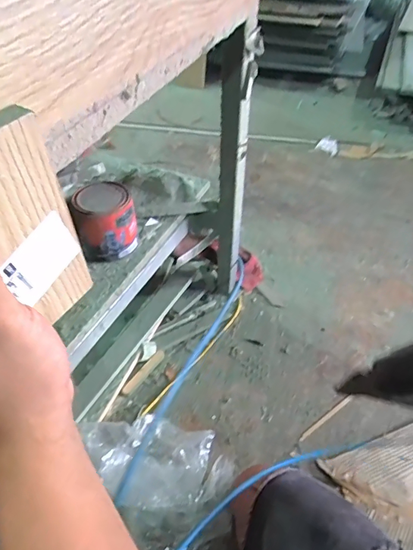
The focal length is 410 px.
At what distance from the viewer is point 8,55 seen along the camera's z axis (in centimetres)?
22.0

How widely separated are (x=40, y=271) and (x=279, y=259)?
1.03 meters

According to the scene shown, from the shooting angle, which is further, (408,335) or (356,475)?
(408,335)

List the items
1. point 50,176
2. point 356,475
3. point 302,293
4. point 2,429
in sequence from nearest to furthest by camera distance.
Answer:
point 2,429, point 50,176, point 356,475, point 302,293

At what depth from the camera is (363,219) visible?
140.8 cm

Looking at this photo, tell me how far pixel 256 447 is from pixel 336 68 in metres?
1.89

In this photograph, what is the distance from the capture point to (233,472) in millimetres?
789

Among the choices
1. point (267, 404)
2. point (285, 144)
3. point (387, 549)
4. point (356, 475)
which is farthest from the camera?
point (285, 144)

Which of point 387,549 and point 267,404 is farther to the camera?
point 267,404

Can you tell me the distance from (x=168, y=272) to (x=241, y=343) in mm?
308

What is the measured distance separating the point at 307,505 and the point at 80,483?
48.1cm

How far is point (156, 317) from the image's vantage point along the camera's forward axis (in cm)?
106.0

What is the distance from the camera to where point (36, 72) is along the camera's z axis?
23.8 cm

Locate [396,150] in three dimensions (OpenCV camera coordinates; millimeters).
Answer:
(746, -486, 1669)

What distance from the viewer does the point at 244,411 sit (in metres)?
0.91

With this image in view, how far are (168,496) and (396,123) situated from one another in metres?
1.76

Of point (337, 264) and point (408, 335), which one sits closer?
point (408, 335)

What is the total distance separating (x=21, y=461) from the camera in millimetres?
192

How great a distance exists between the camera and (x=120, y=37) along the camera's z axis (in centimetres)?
28.5

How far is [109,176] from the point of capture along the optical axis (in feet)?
3.38

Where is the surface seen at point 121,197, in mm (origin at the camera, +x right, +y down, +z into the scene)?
(-157, -142, 769)

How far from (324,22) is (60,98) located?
191.1 centimetres

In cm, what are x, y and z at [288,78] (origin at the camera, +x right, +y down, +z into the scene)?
(40.4, -95.9, 209.6)
